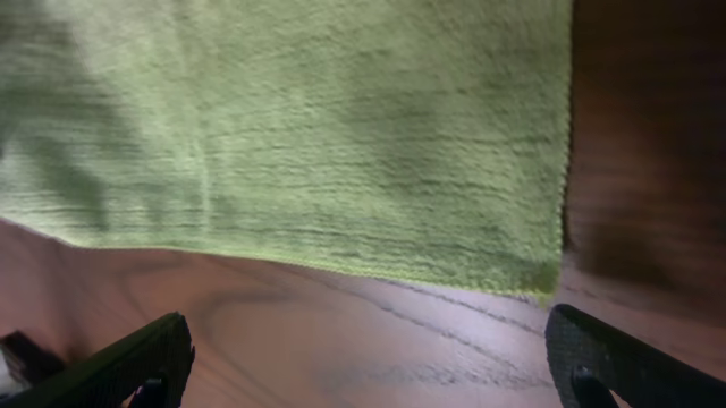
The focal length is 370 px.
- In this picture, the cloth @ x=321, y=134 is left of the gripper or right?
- left
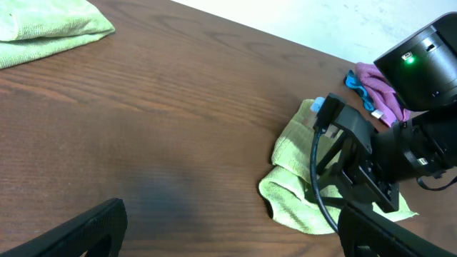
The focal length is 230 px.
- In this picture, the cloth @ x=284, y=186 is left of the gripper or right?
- right
